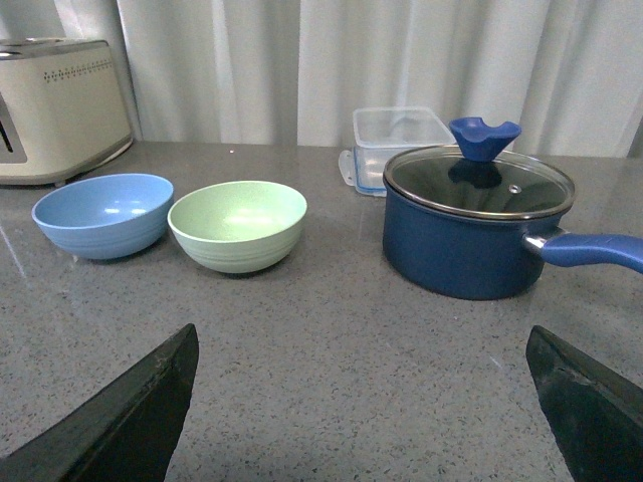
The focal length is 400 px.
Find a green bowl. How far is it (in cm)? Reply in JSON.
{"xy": [239, 226], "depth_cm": 43.9}
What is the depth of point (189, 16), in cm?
66.0
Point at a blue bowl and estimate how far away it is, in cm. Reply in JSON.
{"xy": [83, 231], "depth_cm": 35.4}
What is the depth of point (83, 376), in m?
0.279
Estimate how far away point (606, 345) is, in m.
0.306
